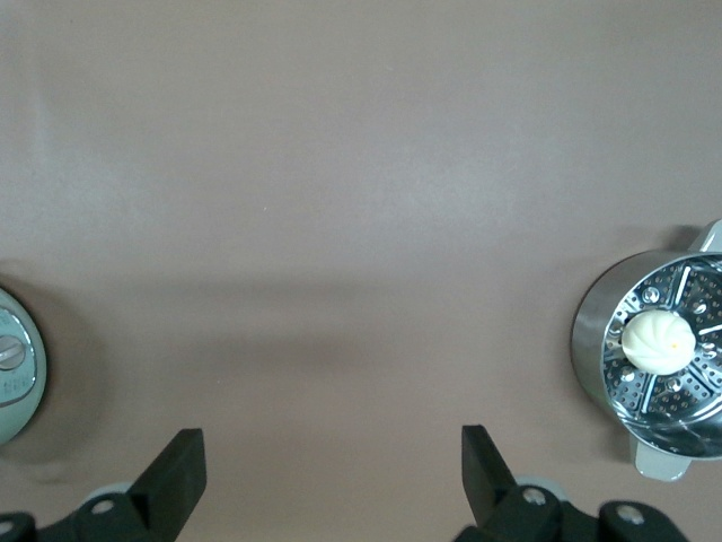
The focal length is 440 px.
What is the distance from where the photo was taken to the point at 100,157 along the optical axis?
56.4 centimetres

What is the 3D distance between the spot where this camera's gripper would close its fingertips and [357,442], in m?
0.452

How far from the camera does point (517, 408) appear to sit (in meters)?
0.568

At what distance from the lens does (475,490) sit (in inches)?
5.34

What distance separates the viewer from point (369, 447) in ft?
1.913

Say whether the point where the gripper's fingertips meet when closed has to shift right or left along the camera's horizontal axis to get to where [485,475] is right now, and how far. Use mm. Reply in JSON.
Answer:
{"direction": "right", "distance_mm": 45}

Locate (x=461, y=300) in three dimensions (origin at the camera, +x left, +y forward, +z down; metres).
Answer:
(-0.125, 0.559, 0.036)

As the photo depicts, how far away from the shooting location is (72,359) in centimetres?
59.2

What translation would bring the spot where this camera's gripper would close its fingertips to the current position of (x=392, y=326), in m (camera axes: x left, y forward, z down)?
(-0.047, 0.403, 0.010)

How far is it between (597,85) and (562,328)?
301mm

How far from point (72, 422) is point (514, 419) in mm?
603

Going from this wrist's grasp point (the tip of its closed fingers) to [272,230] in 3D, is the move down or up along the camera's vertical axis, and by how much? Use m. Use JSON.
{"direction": "up", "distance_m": 0.114}

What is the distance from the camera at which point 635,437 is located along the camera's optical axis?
0.490 m

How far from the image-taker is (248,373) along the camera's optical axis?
0.582 m

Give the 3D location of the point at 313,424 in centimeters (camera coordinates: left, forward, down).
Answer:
(6.8, 58.4, 20.3)

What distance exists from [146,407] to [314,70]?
0.498 metres

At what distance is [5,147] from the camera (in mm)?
568

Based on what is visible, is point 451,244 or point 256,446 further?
point 256,446

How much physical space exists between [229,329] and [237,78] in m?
0.321

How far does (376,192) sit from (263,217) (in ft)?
0.486

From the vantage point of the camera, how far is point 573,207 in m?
0.540

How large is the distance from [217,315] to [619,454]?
0.560 m

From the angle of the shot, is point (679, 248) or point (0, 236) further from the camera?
point (0, 236)

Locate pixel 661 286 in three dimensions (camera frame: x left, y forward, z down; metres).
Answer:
(-0.371, 0.538, 0.017)
